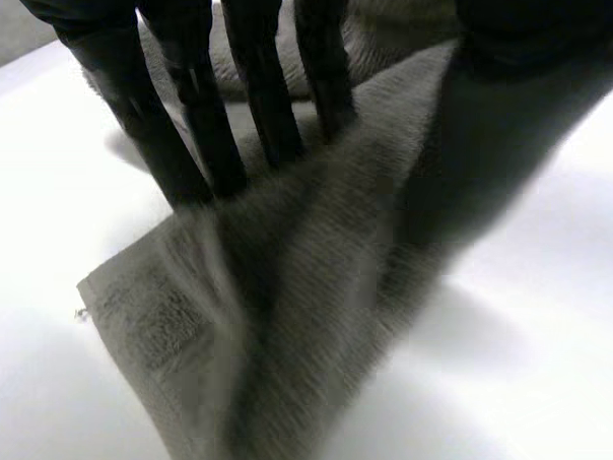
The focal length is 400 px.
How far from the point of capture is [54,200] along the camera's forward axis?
351mm

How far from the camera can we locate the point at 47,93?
473 mm

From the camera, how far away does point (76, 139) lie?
1.329 ft

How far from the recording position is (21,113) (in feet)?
1.478

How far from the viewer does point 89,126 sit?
417mm

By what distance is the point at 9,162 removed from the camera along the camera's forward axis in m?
0.391

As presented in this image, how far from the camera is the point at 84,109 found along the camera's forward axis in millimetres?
440

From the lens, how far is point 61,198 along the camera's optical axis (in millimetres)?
351

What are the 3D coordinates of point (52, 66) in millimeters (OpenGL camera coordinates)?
(-331, 213, -520)

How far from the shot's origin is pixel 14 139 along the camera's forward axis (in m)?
0.417
